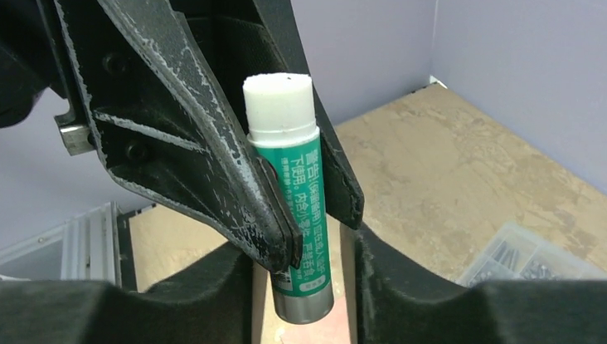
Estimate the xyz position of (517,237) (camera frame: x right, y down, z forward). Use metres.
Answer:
(0.285, 0.087, 0.469)

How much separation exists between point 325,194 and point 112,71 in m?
0.078

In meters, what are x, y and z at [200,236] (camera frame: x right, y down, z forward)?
(-0.177, 0.111, 0.620)

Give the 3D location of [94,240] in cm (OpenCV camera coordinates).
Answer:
(-37.8, 12.5, 65.3)

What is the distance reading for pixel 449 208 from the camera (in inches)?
22.30

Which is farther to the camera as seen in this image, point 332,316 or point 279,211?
point 332,316

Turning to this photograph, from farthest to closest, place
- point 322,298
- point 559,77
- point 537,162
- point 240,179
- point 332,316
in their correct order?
point 537,162 → point 559,77 → point 332,316 → point 322,298 → point 240,179

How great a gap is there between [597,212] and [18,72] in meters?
0.674

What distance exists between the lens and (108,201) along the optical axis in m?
0.709

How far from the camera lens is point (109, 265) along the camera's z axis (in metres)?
0.609

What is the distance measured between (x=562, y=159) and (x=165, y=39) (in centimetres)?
68.0

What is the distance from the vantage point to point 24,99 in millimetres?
193

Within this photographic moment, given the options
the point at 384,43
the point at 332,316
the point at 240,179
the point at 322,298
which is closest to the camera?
the point at 240,179

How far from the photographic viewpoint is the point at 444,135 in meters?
0.680

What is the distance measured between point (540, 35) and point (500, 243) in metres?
0.328

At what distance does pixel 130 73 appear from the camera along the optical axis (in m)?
0.119

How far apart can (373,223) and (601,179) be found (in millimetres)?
352

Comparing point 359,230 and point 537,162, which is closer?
point 359,230

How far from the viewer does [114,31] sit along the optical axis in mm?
112

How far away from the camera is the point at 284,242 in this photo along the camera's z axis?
3.52 inches

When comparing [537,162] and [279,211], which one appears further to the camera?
[537,162]

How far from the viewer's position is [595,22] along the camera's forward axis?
0.464 meters

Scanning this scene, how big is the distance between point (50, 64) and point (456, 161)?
59.8cm
